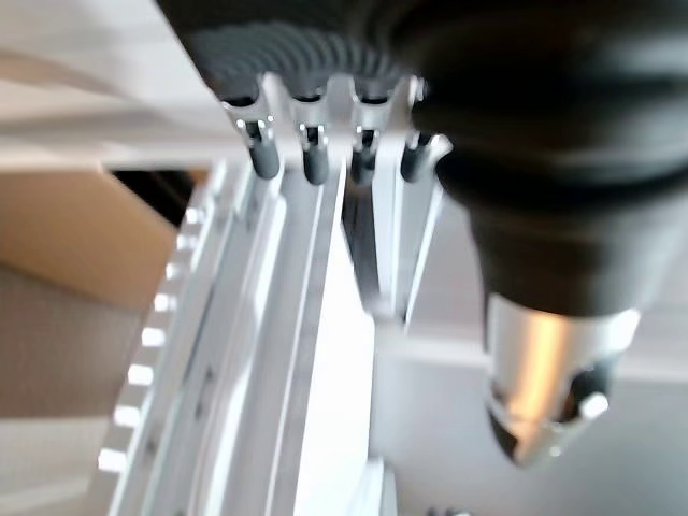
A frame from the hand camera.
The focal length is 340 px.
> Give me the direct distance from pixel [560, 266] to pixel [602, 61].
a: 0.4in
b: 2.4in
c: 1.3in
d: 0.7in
c: 1.3in
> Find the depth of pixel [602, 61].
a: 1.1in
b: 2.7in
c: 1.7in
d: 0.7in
c: 1.7in
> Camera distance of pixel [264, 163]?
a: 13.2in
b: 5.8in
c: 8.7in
b: 5.8in
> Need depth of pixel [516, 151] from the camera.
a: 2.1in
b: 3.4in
a: 2.1in
